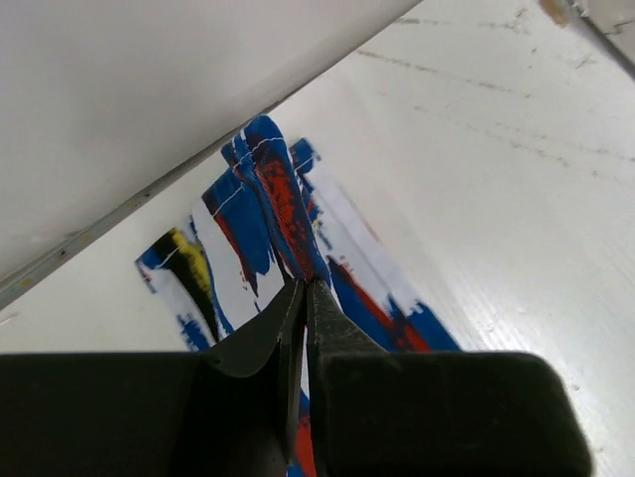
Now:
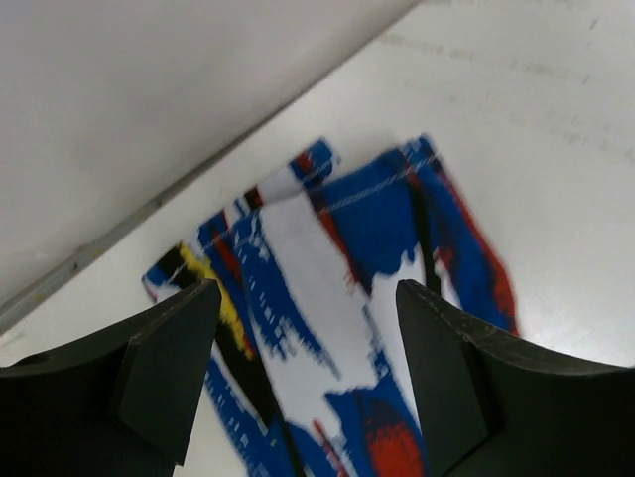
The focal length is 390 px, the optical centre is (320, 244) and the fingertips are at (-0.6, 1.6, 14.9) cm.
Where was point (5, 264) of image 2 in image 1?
[0, 248]
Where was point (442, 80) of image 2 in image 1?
[410, 91]
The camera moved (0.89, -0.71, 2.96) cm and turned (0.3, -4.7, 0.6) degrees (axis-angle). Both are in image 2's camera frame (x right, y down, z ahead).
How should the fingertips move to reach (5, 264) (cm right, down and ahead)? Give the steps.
Match in image 1: (0, 248)
Lens distortion: small
With the camera's turn undone = (0, 248) rotated by (-0.3, 4.7, -0.6) degrees = (50, 253)
Shift in x = 50 - 5 = 45 px
Pixels from centre = 50 - 320 = -270 px
Depth = (focal length * move right - pixels from centre * move ahead) / shift = (390 * 0.89 - (-270) * 2.96) / 45 = (347.1 - (-799.2)) / 45 = 1146.3 / 45 = 25.5 cm
Right of the camera: about -20.9 cm
Down from the camera: about 1.4 cm
Offset = (right, down, depth) - fingertips = (-20.9, 1.4, 25.5) - (-0.6, 1.6, 14.9) = (-20.3, -0.2, 10.6) cm
Between the fingers? no
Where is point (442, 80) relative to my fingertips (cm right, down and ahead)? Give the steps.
Match in image 1: (410, 91)
Lens distortion: small
With the camera's turn undone = (410, 91) rotated by (-0.3, 4.7, -0.6) degrees = (443, 89)
Shift in y = 89 - 80 = 9 px, too small to triangulate
Depth by eye: about 22.8 cm
Right of the camera = (x - centre x) * depth / focal length = (442 - 320) * 22.8 / 390 = 7.1 cm
Down from the camera = (y - centre y) * depth / focal length = (80 - 244) * 22.8 / 390 = -9.6 cm
Offset = (right, down, depth) - fingertips = (7.1, -9.6, 22.8) - (-0.6, 1.6, 14.9) = (7.7, -11.2, 7.9) cm
Between the fingers? no
